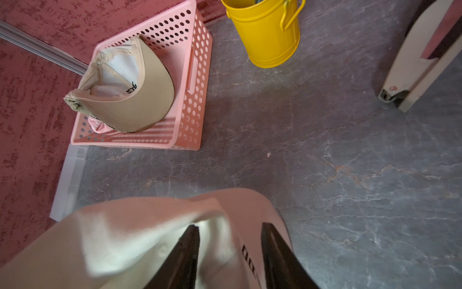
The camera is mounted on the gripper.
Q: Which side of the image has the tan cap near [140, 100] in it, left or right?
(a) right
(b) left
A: b
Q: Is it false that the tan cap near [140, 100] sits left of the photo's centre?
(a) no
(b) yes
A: a
